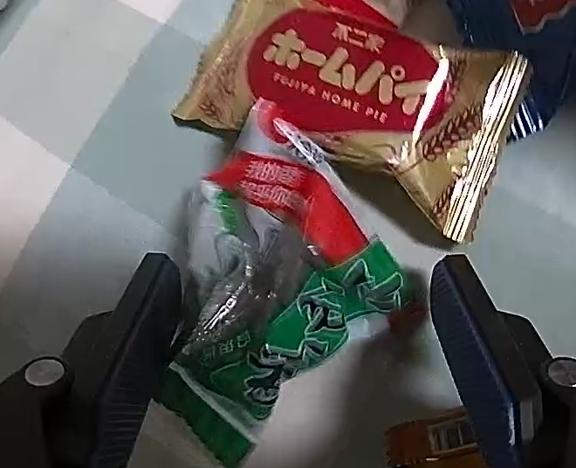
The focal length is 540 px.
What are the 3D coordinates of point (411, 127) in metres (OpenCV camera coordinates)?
(0.033, -0.028, 0.140)

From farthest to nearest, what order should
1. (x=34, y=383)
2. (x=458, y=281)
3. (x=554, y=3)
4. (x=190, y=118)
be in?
(x=190, y=118)
(x=554, y=3)
(x=458, y=281)
(x=34, y=383)

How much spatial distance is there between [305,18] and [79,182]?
0.093 m

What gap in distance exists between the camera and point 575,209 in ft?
0.513

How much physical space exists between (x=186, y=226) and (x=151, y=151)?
0.094ft

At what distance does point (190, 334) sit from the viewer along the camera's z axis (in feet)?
0.456

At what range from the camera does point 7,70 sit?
187mm

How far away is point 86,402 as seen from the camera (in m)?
0.077

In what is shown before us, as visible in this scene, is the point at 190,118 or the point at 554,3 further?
the point at 190,118

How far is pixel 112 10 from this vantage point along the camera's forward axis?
18.6 centimetres

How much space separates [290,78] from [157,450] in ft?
0.394

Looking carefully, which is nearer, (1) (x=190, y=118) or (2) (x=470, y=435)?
(2) (x=470, y=435)

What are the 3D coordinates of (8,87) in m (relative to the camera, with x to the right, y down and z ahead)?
(-0.110, -0.052, 0.185)

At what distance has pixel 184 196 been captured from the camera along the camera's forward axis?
0.557 feet

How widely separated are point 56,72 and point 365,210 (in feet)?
0.406

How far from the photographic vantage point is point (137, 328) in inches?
3.74

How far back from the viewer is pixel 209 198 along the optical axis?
0.481 feet

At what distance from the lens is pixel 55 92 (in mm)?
182

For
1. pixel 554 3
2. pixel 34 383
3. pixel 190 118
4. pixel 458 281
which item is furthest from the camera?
pixel 190 118

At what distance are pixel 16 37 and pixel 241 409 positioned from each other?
165 mm

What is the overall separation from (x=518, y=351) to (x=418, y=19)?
114mm

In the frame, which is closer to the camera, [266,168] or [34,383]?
[34,383]

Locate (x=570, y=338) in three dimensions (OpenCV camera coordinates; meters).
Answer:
(0.086, 0.036, 0.150)
